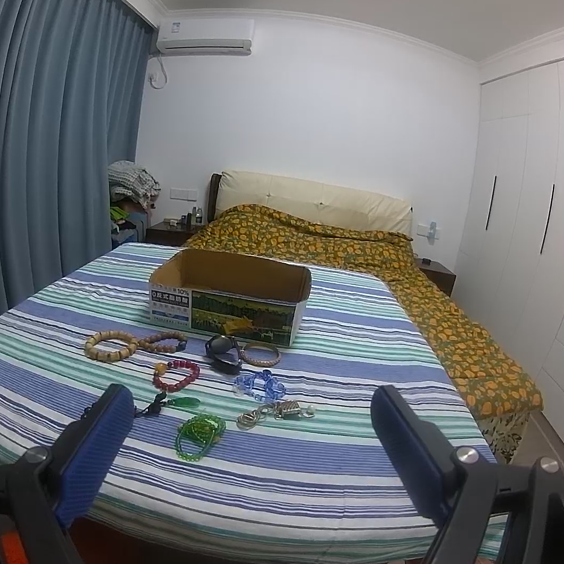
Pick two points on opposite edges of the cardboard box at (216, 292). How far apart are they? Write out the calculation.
Real span ≈ 29.4 cm
Opposite edges: (149, 281), (304, 307)
Span in pixels = √((304 - 149)² + (307 - 281)²) = 157 px
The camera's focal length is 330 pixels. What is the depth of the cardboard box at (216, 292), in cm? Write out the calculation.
Distance = focal length × real span / span in pixels = 330 × 29.4 / 157 = 61.8 cm
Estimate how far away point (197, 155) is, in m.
2.646
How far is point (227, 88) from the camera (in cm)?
235.1
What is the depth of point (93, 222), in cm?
199.1
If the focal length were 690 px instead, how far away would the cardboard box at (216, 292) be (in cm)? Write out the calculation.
Distance = focal length × real span / span in pixels = 690 × 29.4 / 157 = 129.2 cm
